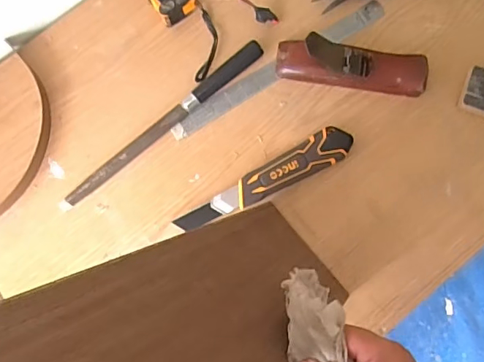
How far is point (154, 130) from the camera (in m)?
0.636
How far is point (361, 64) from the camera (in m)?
0.611
